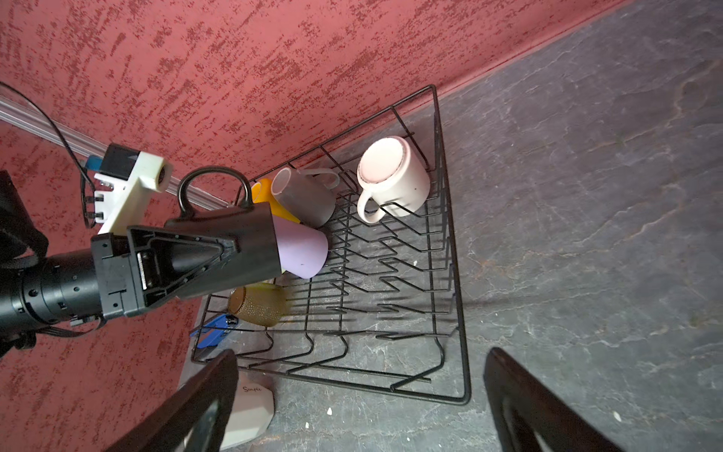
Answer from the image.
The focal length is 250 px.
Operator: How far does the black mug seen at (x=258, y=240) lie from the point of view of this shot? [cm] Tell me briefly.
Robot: 25.0 centimetres from the camera.
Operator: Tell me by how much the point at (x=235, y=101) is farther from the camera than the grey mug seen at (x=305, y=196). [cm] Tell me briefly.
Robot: 7.4 centimetres behind.
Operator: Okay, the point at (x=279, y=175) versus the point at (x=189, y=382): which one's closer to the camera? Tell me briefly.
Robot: The nearer one is the point at (x=189, y=382).
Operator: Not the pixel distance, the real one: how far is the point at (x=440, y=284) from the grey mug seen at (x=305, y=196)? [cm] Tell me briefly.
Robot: Around 25.4 centimetres, point to point.
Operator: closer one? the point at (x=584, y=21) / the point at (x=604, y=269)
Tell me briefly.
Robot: The point at (x=604, y=269) is nearer.
